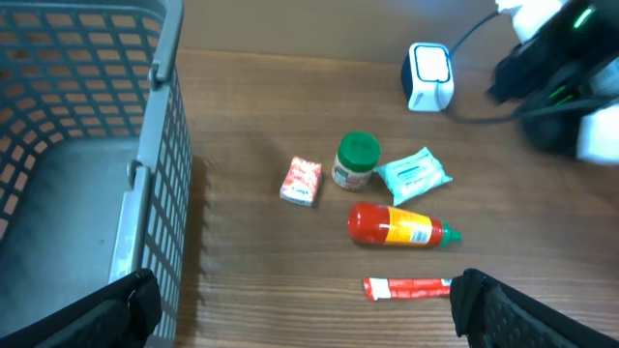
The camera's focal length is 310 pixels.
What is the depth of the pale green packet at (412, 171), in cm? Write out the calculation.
Actual size ≈ 7.0 cm
Opposite edges: (405, 157), (422, 193)
Apparent size = √((422 − 405)² + (193 − 157)²) = 40 px
Depth = focal length × actual size ÷ apparent size = 310 × 7.0 ÷ 40 = 54.2 cm
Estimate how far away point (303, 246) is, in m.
0.48
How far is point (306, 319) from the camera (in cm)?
43.0
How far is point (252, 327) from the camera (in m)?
0.42
